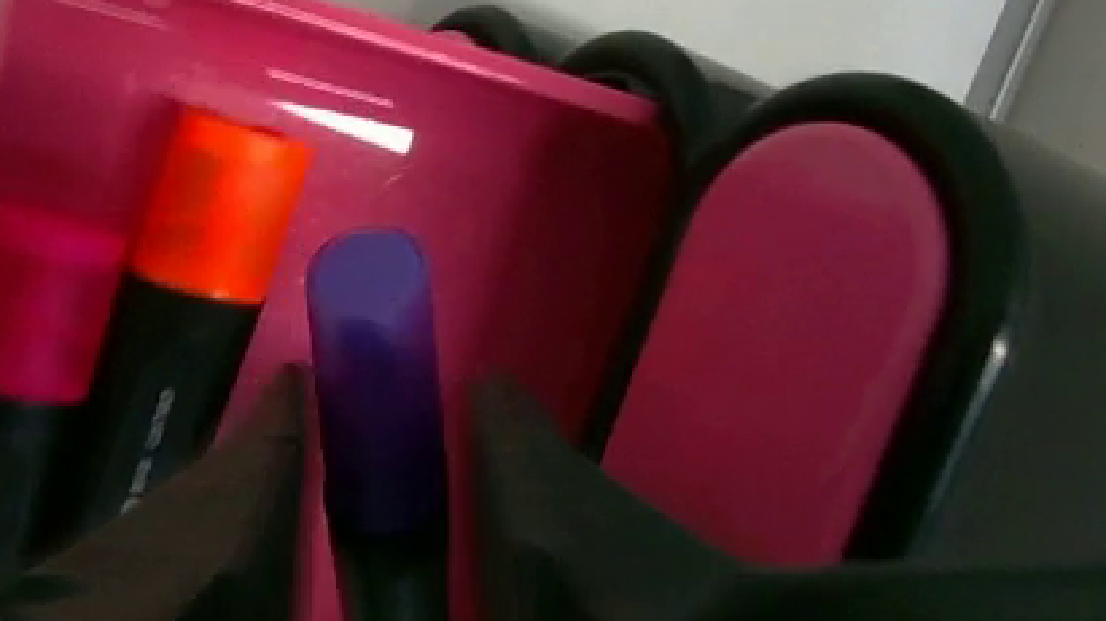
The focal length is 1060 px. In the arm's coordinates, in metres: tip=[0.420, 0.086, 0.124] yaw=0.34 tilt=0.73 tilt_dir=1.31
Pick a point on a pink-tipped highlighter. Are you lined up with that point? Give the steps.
Pink-tipped highlighter: pixel (20, 323)
Where the gripper would land if lowered vertically: (245, 261)
Offset right in the image ≈ -0.041 m
Offset up in the image ≈ -0.008 m
Image right, in the arm's axes = (cos(yaw), sin(yaw)) = (cos(0.34), sin(0.34)) = (0.943, 0.333)
Image up, in the arm's axes = (-sin(yaw), cos(yaw)) = (-0.333, 0.943)
Move = offset right · image right + offset up · image up = -0.041 · (0.943, 0.333) + (-0.008) · (-0.333, 0.943) = (-0.036, -0.021) m
Target = tip + move = (0.420, 0.086) + (-0.036, -0.021) = (0.384, 0.065) m
Distance to move = √((-0.036)² + (-0.021)²) = 0.042 m
Lined up (within 0.02 m)? 0.042 ≥ 0.02, so no
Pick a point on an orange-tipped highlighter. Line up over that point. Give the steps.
Orange-tipped highlighter: pixel (216, 216)
Where the gripper would land if lowered vertically: (245, 261)
Offset right in the image ≈ -0.005 m
Offset up in the image ≈ 0.009 m
Image right, in the arm's axes = (cos(yaw), sin(yaw)) = (cos(0.34), sin(0.34)) = (0.943, 0.333)
Image up, in the arm's axes = (-sin(yaw), cos(yaw)) = (-0.333, 0.943)
Move = offset right · image right + offset up · image up = -0.005 · (0.943, 0.333) + 0.009 · (-0.333, 0.943) = (-0.008, 0.007) m
Target = tip + move = (0.420, 0.086) + (-0.008, 0.007) = (0.412, 0.093) m
Distance to move = √((-0.008)² + 0.007²) = 0.011 m
Lined up already (within 0.02 m)? 0.011 < 0.02, so yes
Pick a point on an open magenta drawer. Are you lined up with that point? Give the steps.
Open magenta drawer: pixel (526, 173)
Where the gripper would land if lowered vertically: (245, 261)
Offset right in the image ≈ 0.061 m
Offset up in the image ≈ 0.011 m
Image right, in the arm's axes = (cos(yaw), sin(yaw)) = (cos(0.34), sin(0.34)) = (0.943, 0.333)
Image up, in the arm's axes = (-sin(yaw), cos(yaw)) = (-0.333, 0.943)
Move = offset right · image right + offset up · image up = 0.061 · (0.943, 0.333) + 0.011 · (-0.333, 0.943) = (0.054, 0.031) m
Target = tip + move = (0.420, 0.086) + (0.054, 0.031) = (0.474, 0.117) m
Distance to move = √(0.054² + 0.031²) = 0.062 m
Lined up (within 0.02 m)? 0.062 ≥ 0.02, so no
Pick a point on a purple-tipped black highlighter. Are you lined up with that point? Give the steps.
Purple-tipped black highlighter: pixel (383, 348)
Where the gripper would land if lowered vertically: (245, 261)
Offset right in the image ≈ -0.011 m (as if seen from straight overhead; perspective puts the point's pixel right of the landing spot)
Offset up in the image ≈ 0.014 m (as if seen from straight overhead; perspective puts the point's pixel below the landing spot)
Image right, in the arm's axes = (cos(yaw), sin(yaw)) = (cos(0.34), sin(0.34)) = (0.943, 0.333)
Image up, in the arm's axes = (-sin(yaw), cos(yaw)) = (-0.333, 0.943)
Move = offset right · image right + offset up · image up = -0.011 · (0.943, 0.333) + 0.014 · (-0.333, 0.943) = (-0.015, 0.010) m
Target = tip + move = (0.420, 0.086) + (-0.015, 0.010) = (0.405, 0.096) m
Distance to move = √((-0.015)² + 0.010²) = 0.018 m
Lined up (within 0.02 m)? 0.018 < 0.02, so yes
